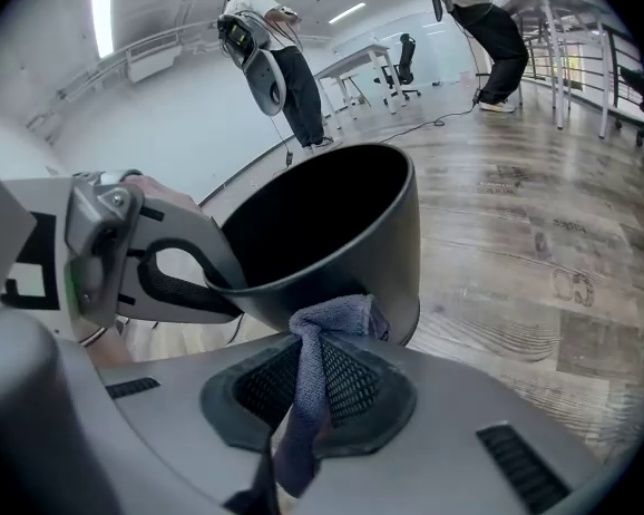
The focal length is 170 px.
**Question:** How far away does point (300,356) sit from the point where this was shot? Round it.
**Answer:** Approximately 10 centimetres.

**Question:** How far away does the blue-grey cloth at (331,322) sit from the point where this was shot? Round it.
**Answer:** Approximately 10 centimetres.

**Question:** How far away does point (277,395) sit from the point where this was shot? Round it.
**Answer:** Approximately 8 centimetres.

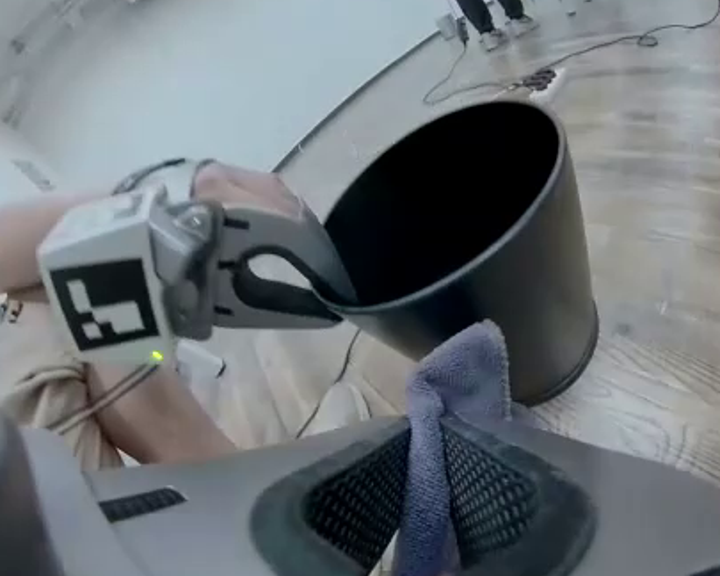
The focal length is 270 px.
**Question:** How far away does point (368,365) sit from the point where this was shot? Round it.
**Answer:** Approximately 48 centimetres.

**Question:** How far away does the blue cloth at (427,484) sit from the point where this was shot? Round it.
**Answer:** Approximately 9 centimetres.

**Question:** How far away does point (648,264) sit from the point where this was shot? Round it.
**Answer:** Approximately 21 centimetres.

